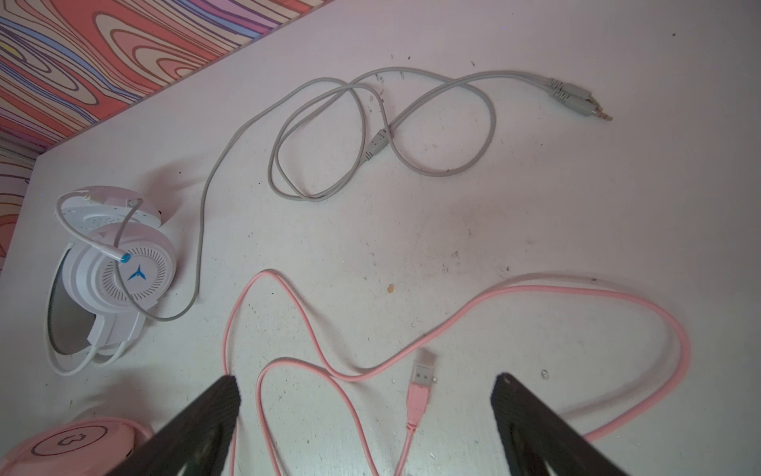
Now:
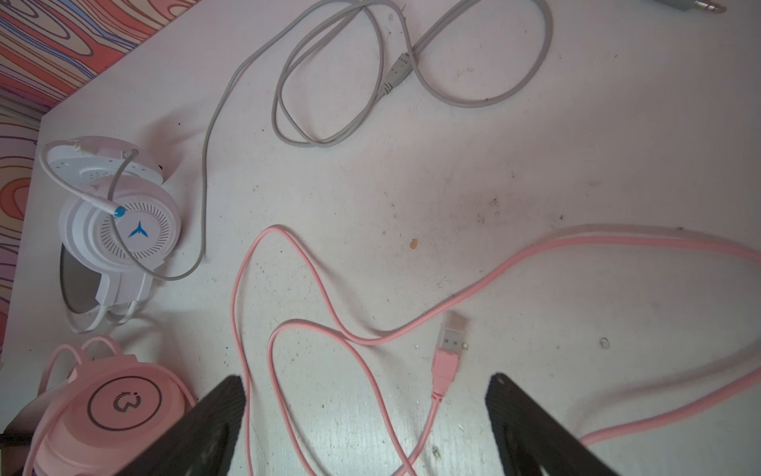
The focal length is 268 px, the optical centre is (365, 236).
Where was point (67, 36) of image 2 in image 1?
[75, 88]
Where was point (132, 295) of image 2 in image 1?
[123, 335]
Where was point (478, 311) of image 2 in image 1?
[445, 348]
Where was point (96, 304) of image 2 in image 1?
[87, 344]
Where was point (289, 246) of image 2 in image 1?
[280, 288]
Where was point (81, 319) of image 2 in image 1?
[66, 360]
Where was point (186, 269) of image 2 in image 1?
[179, 310]
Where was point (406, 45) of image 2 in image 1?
[383, 122]
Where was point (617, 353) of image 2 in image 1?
[554, 383]
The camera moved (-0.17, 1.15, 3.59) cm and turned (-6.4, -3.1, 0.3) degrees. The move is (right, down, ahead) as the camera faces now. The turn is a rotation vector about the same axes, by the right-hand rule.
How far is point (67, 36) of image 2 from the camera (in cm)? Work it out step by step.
Same point in image 1: (75, 88)
Lens distortion: small, but non-square pixels can throw off triangulation
Estimated depth ≈ 46.9 cm
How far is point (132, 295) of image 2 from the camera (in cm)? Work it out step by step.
Same point in image 1: (123, 335)
Lens distortion: small
With the camera's turn undone = (123, 335) rotated by (6.4, 3.1, -0.3) degrees = (156, 300)
Parallax in x = 156 - 132 = 24 px
Pixels from centre = 156 - 365 = -209 px
Depth = (focal length * move right - pixels from centre * move ahead) / parallax = (268 * (-0.17) - (-209) * 3.59) / 24 = (-45.56 - (-750.31)) / 24 = 704.75 / 24 = 29.4 cm
